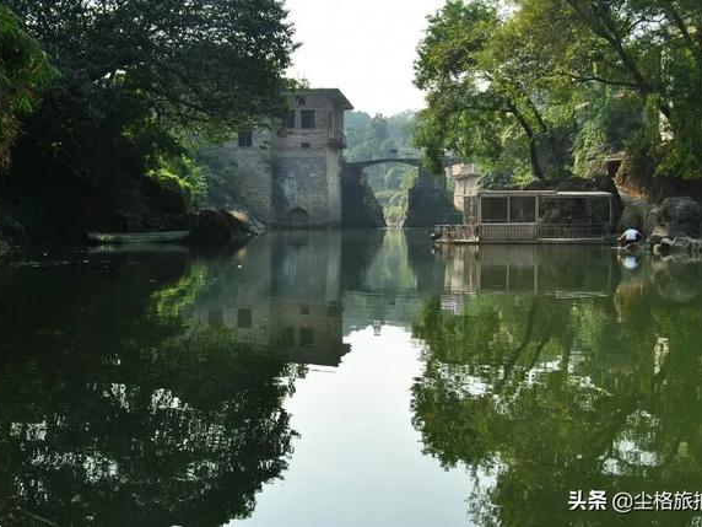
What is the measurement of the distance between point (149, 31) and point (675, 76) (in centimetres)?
1716

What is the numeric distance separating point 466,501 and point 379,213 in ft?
215

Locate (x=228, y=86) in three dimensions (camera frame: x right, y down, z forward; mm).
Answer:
(-4283, -6197, 28772)

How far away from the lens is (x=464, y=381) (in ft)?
24.9

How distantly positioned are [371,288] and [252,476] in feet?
36.9

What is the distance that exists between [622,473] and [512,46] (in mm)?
24190

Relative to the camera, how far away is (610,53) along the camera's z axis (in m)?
28.1

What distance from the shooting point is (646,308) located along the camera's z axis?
12347 millimetres

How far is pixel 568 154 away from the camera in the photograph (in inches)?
1908

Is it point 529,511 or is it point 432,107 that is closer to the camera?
point 529,511

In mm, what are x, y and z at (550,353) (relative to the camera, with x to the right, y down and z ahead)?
(2151, 967, 8915)

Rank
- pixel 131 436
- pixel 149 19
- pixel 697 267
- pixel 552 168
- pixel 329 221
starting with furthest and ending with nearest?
pixel 329 221
pixel 552 168
pixel 149 19
pixel 697 267
pixel 131 436

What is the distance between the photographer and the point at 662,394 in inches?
277

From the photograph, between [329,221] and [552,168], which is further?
[329,221]

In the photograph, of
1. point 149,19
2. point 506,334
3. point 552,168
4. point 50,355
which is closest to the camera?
point 50,355

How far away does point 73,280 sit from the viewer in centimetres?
1608

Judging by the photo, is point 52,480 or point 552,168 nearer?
point 52,480

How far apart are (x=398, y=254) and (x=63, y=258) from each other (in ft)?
36.9

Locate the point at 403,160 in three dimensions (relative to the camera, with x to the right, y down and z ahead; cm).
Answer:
(431, -852, 6809)

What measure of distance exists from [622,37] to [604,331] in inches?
775

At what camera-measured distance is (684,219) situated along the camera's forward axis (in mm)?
26854

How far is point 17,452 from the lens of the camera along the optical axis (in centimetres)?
531

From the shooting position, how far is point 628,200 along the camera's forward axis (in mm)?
33803
